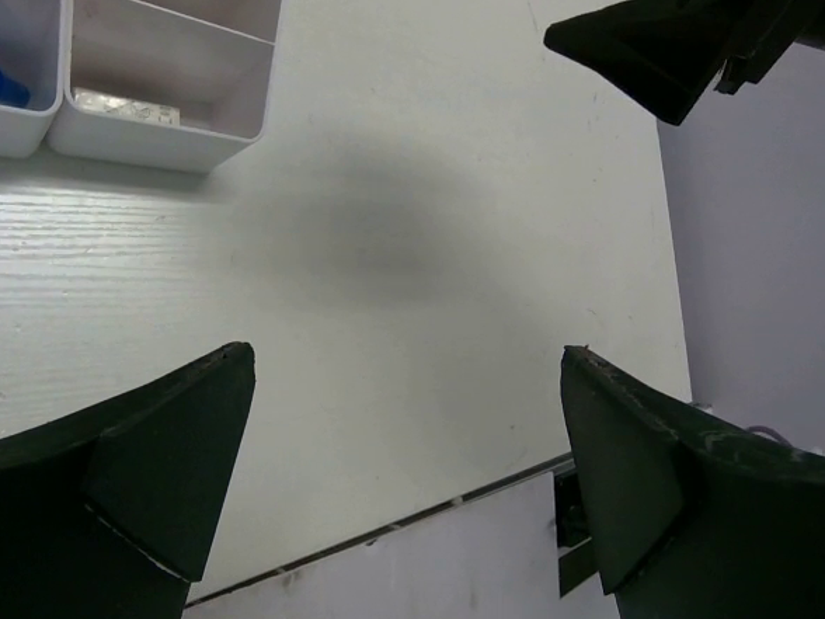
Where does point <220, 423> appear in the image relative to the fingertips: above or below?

below

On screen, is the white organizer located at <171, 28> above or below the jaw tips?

above

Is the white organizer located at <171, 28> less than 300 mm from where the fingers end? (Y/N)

Y

